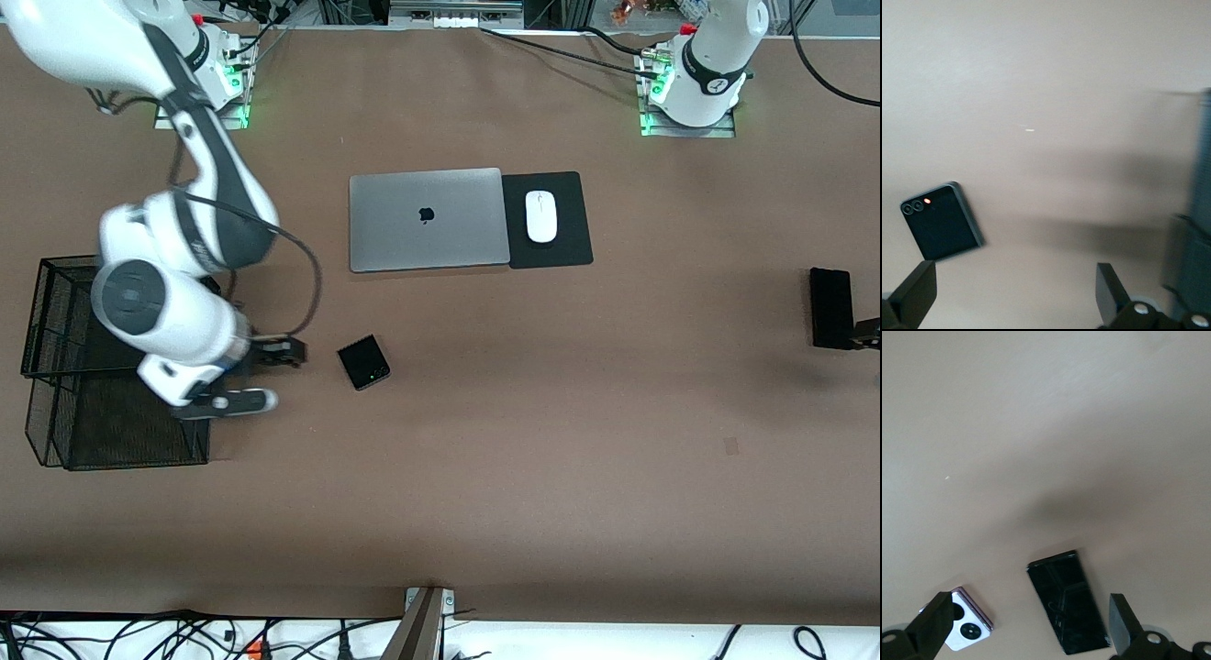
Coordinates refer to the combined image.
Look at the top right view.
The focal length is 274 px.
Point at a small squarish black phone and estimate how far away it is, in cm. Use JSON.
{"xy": [942, 221], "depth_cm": 30.8}
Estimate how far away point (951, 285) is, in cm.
33.8
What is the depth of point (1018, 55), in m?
0.280
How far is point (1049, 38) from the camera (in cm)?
27.5
